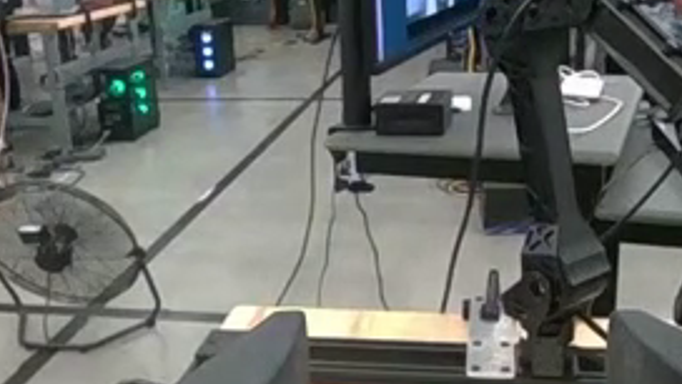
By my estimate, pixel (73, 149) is 510 centimeters from the camera.
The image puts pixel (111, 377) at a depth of 258 centimeters.
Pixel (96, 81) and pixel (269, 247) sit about 253 centimeters from each other.
